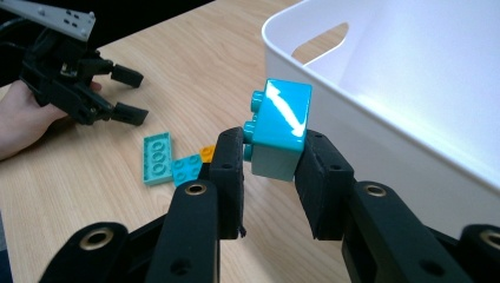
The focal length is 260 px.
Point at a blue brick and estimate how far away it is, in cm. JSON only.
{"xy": [157, 159], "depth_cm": 28.5}
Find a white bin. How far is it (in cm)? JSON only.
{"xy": [405, 111], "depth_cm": 30.0}
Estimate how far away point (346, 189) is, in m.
0.075
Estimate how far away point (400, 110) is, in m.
0.303
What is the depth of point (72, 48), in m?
0.271
